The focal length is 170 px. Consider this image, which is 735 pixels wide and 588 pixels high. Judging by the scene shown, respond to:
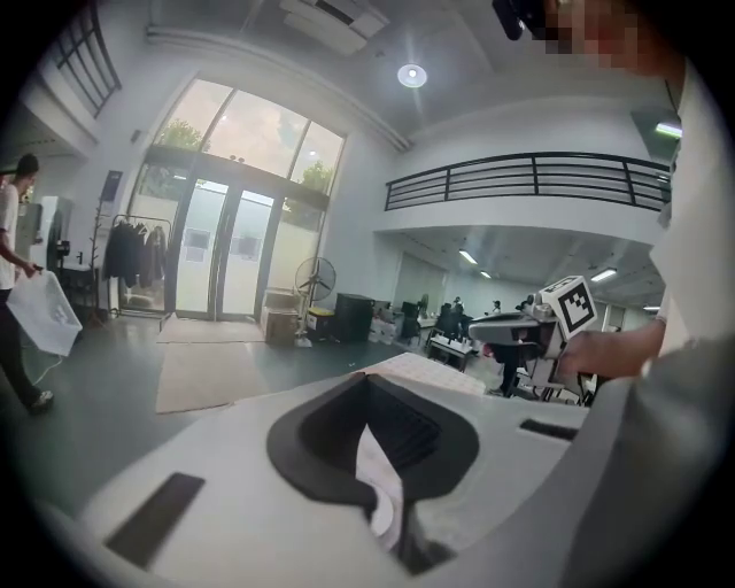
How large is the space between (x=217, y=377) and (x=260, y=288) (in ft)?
6.235

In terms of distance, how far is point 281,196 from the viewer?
9.317 feet

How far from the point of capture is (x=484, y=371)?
9.800 feet

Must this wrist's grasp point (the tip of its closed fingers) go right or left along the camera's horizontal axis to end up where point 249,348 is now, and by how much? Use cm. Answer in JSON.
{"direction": "left", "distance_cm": 159.1}

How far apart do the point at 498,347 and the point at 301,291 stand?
3.083 metres

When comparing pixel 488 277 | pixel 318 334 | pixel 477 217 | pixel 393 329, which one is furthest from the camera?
pixel 488 277

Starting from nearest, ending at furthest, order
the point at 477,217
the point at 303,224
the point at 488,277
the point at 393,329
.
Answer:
the point at 477,217
the point at 303,224
the point at 393,329
the point at 488,277

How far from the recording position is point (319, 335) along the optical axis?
2.891 meters

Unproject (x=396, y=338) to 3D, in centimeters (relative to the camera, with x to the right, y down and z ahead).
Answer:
(84.1, 123.4, 433.7)

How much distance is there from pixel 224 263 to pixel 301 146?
9.001ft

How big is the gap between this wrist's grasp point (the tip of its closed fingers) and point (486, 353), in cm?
25.9

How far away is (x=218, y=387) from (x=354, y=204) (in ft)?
12.731

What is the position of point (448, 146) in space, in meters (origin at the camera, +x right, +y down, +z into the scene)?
(1.795, -3.084, 2.828)

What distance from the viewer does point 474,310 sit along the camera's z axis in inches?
235.56

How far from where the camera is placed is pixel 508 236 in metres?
2.654

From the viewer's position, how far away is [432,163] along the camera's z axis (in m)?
3.119

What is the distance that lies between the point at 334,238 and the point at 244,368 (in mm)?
2798

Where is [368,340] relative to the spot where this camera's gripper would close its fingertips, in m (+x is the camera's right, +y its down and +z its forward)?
(0.071, 0.991, 3.413)

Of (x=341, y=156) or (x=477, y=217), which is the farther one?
(x=341, y=156)

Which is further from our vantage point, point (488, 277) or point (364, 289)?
point (488, 277)

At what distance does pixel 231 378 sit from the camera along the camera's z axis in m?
1.406

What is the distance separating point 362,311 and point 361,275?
1070 mm

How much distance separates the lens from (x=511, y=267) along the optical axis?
13.625ft

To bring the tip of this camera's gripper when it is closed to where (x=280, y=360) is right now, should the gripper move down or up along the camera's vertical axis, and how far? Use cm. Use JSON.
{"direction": "down", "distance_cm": 86.6}

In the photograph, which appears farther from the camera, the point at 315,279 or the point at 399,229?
the point at 399,229

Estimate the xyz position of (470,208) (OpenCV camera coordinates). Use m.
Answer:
(1.653, -1.286, 2.300)

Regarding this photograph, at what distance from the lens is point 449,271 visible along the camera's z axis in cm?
685.3
